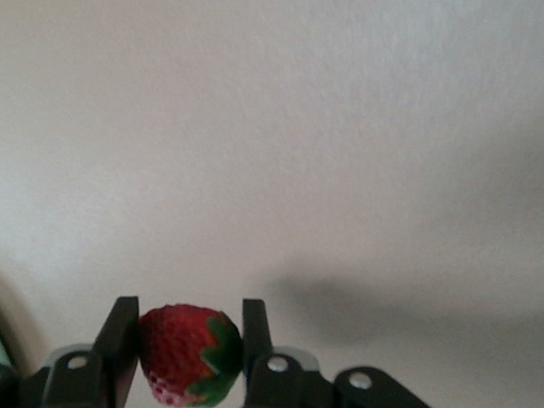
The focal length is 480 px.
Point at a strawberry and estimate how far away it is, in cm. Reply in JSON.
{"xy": [184, 350], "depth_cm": 13.7}
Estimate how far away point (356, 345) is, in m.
0.186
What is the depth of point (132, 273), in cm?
26.0
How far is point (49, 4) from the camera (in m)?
0.262
